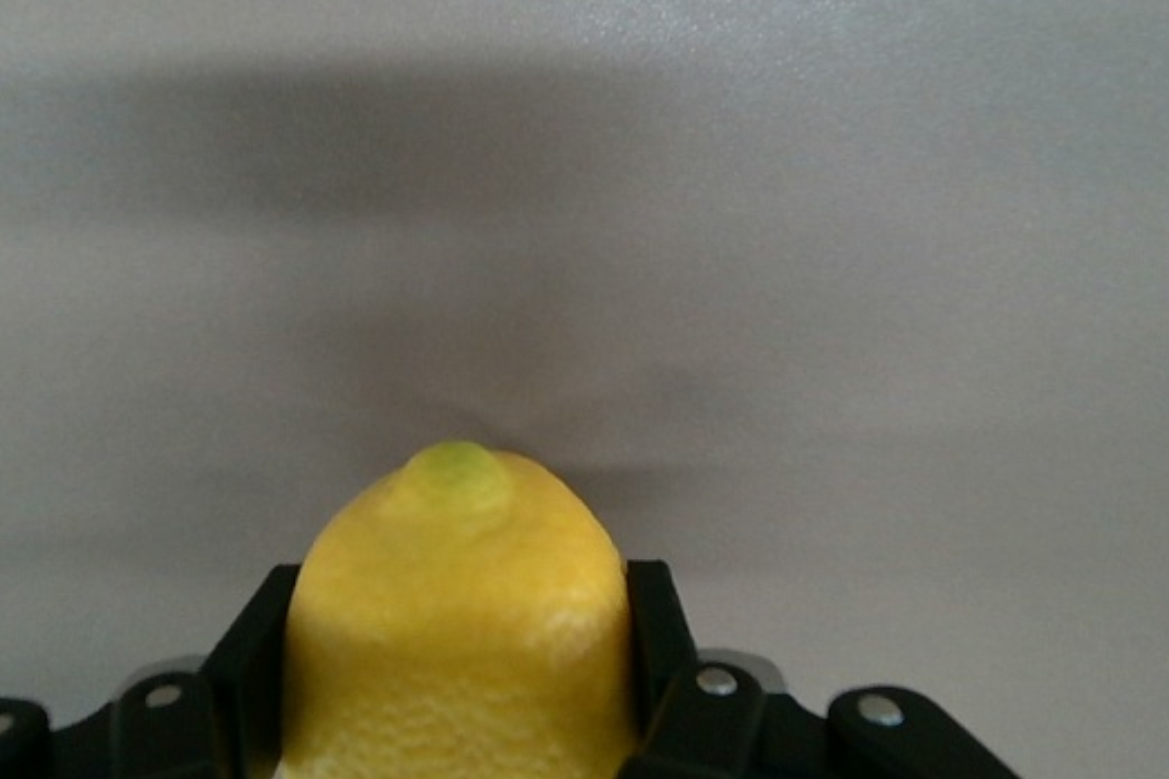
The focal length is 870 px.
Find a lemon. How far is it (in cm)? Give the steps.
Position in the image: (457, 627)
Endpoints: (287, 630), (628, 630)
Size in the image = 628 - 287 = 341 px
True size ~ 5.3 cm
Depth = focal length * true size / size in the image = 870 * 5.3 / 341 = 13.5 cm
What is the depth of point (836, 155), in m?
0.162
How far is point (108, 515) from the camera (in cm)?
18.4
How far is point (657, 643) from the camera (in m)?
0.126
